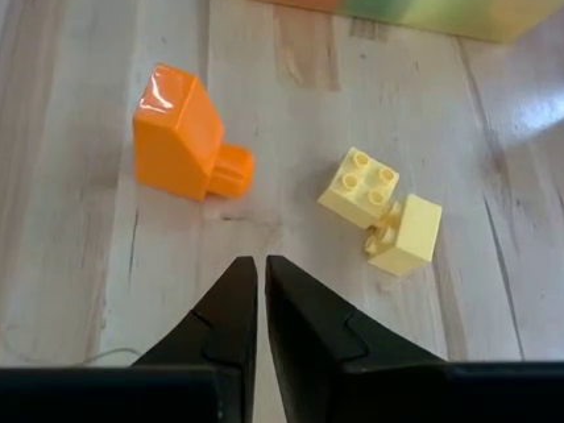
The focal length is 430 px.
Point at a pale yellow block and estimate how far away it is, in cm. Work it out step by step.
Pixel: (357, 194)
Endpoints: (344, 218), (377, 161)
Apparent span = sqrt((377 - 344)**2 + (218 - 161)**2) = 66 px
Actual span ~ 3.6 cm
Distance from the camera = focal length * actual span / apparent span = 430 * 3.6 / 66 = 23.5 cm
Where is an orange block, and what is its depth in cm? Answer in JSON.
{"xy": [187, 164], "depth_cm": 20.0}
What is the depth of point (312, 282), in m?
0.089
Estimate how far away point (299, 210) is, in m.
0.241
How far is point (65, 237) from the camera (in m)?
0.214
